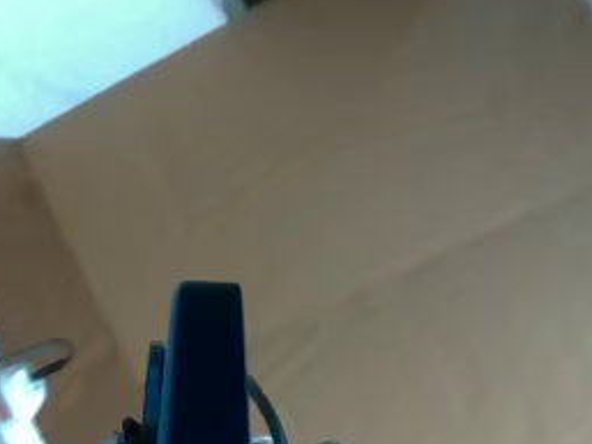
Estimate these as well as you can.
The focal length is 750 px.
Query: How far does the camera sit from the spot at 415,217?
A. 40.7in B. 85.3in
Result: A
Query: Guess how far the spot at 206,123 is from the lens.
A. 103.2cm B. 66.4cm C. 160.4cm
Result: A
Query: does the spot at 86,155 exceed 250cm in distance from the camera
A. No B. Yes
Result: A
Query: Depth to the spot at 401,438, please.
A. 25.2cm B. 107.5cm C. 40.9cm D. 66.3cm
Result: B
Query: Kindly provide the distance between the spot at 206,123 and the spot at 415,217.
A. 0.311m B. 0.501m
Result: A
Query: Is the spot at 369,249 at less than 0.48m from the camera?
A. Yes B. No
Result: B
